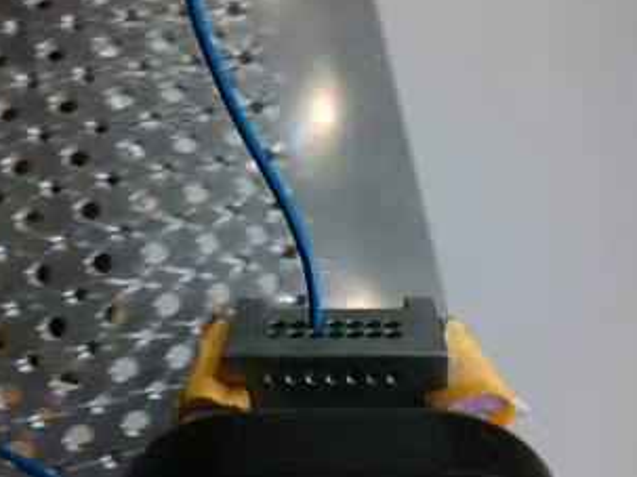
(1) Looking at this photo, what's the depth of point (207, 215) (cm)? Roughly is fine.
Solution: approx. 24cm
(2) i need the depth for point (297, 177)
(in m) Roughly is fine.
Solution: approx. 0.26m
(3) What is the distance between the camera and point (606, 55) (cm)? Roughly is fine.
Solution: approx. 30cm
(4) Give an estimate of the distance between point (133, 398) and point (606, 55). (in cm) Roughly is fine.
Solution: approx. 26cm
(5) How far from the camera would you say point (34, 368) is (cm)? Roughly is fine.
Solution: approx. 22cm
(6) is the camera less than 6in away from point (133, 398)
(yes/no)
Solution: no
